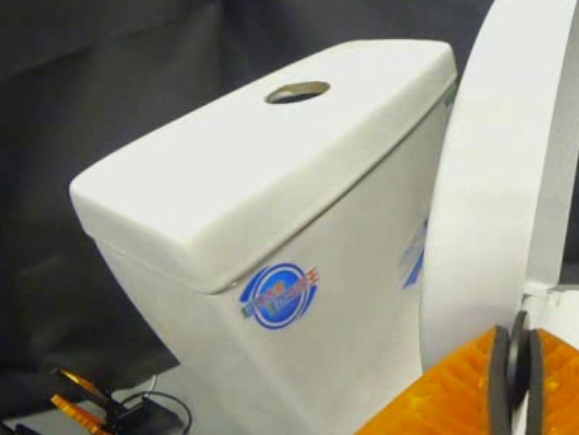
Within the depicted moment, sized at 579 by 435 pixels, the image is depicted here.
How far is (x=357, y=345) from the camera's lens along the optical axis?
34.8cm

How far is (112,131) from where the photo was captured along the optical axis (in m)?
1.067

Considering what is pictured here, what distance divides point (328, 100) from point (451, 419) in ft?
1.004

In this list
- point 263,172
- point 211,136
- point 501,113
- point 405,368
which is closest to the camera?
point 501,113

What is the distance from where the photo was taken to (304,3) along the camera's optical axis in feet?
3.590

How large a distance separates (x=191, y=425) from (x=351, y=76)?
718mm

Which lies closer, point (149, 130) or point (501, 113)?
point (501, 113)

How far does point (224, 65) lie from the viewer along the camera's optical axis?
4.122ft

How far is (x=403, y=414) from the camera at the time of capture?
4.20 inches

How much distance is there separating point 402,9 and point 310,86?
76.3 centimetres

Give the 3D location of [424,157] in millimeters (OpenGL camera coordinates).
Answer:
(116, 59, -409)

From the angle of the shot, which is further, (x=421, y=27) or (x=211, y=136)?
(x=421, y=27)

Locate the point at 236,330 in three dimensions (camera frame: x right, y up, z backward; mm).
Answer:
(-33, -67, -259)

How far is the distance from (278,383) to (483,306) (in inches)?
7.29

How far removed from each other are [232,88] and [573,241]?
1006mm

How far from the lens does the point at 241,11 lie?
118.5 centimetres

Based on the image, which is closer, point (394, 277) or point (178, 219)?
point (178, 219)

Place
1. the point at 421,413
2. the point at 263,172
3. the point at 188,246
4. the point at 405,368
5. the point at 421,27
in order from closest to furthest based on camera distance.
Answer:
1. the point at 421,413
2. the point at 188,246
3. the point at 263,172
4. the point at 405,368
5. the point at 421,27

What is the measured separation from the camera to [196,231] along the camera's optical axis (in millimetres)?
235

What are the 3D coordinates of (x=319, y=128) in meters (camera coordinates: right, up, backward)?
(0.018, 0.063, -0.311)

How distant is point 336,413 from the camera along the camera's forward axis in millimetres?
337

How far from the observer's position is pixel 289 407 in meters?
0.302
